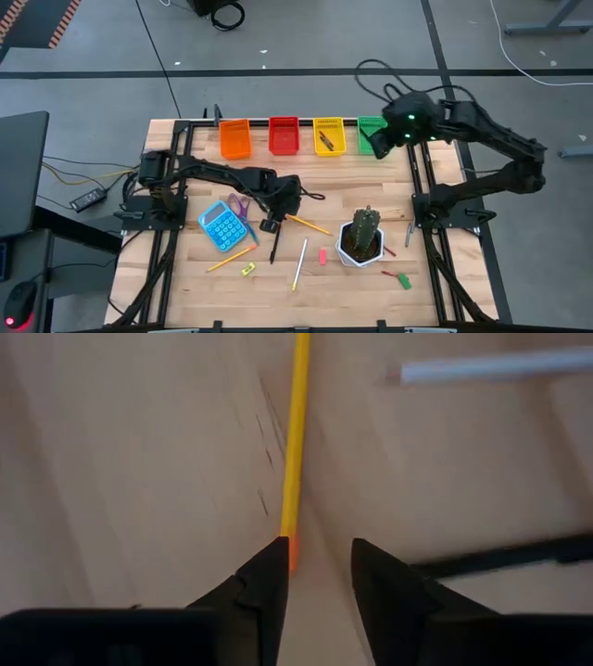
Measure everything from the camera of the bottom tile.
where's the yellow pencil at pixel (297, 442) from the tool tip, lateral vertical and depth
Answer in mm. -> Left: 11mm, then up: 32mm, then forward: 53mm
